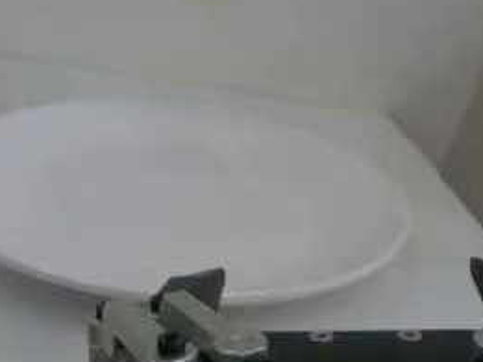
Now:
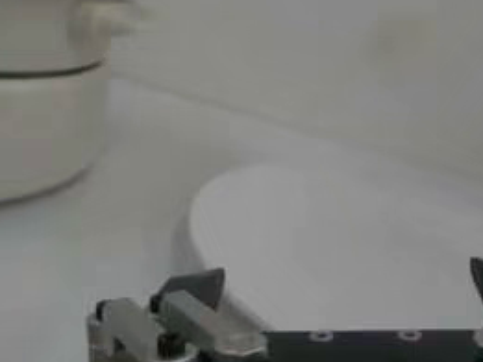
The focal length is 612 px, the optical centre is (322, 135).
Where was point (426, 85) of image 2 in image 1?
[242, 14]
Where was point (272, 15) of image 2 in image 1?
out of view
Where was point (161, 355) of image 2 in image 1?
on the gripper
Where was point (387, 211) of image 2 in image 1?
[188, 137]
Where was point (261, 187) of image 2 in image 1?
[42, 127]
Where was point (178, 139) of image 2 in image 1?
out of view
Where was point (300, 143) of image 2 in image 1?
[117, 85]
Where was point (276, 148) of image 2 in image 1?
[86, 93]
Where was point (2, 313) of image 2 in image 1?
out of view
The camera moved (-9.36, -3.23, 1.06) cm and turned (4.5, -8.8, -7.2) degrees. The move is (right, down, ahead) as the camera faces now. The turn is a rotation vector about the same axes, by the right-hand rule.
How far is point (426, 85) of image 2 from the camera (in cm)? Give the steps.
Match in image 1: (242, 14)
Lens distortion: small
Corrected for the turn = (242, 14) rotated by (-4.5, 8.8, 7.2) degrees = (349, 61)
Disparity in x = 349 - 426 = -77 px
Pixels from centre = 349 - 322 = 27 px
Depth = (focal length * move right - pixels from centre * move ahead) / disparity = (612 * (-9.36) - 27 * 1.06) / (-77) = (-5728.32 - 28.62) / (-77) = -5756.94 / (-77) = 74.8 cm
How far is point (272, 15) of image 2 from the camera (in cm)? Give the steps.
Match in image 1: out of view, so can't triangulate
Depth by eye: about 74.1 cm
